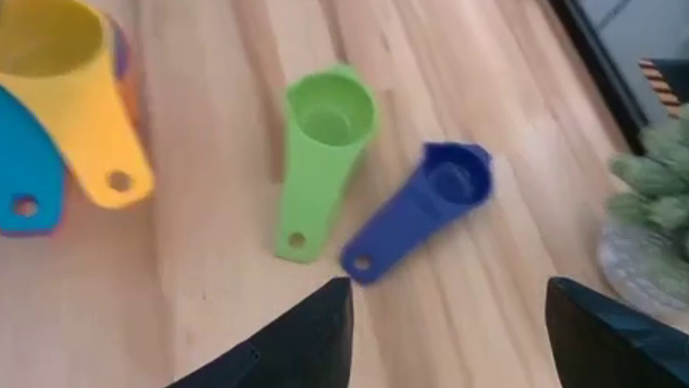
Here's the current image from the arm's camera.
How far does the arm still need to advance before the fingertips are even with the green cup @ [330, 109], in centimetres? 25.3 centimetres.
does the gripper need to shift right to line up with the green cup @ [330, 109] No.
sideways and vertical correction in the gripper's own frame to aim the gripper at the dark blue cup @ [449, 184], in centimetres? Right: 1.8 centimetres; down: 5.6 centimetres.
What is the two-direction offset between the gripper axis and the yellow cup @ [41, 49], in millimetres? Left: 218 millimetres; up: 41 millimetres.
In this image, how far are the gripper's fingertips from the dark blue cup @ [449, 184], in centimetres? 26.1 centimetres.
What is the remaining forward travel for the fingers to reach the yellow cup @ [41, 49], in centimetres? 20.1 centimetres.
